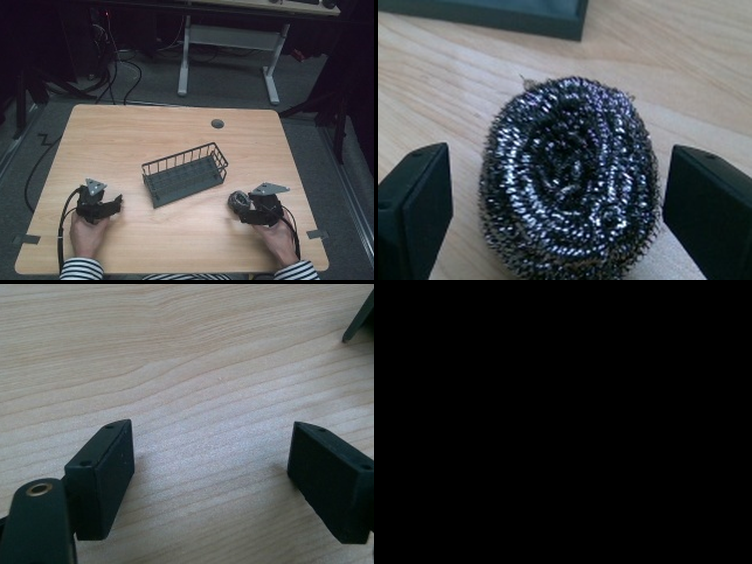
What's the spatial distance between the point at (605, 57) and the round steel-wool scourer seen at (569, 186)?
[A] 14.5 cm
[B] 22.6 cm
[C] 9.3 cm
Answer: C
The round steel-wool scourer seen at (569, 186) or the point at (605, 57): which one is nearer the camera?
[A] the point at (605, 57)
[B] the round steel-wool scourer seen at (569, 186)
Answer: B
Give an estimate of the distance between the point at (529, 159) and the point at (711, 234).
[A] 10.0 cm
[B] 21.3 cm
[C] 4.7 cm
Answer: C
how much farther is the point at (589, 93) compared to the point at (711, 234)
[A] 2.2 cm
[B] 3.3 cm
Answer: A
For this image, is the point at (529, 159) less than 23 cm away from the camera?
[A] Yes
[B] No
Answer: A
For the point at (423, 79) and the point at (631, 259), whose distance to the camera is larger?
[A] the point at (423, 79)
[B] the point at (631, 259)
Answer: A
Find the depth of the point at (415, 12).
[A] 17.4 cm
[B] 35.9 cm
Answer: A
